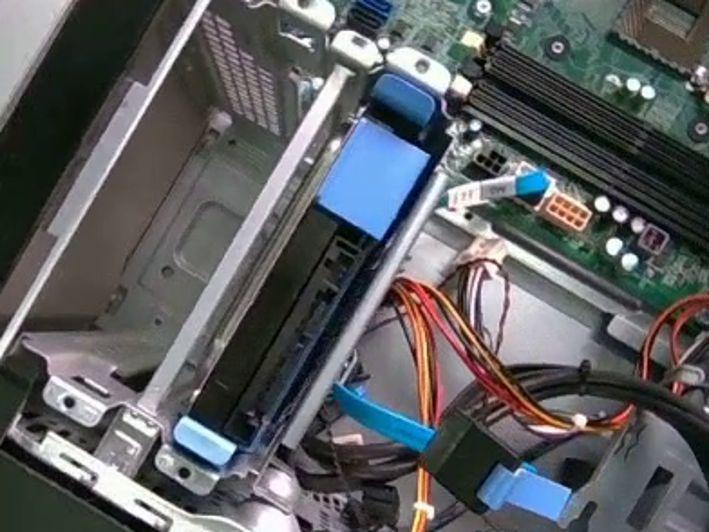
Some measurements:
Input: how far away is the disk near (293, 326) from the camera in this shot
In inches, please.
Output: 7.7 inches.
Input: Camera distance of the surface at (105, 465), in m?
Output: 0.175 meters.
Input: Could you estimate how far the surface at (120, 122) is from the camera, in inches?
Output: 7.2 inches.
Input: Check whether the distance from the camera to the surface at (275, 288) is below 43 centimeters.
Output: Yep.
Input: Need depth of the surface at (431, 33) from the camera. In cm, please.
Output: 34.7 centimeters.
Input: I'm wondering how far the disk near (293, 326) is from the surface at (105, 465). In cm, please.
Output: 6.2 centimeters.
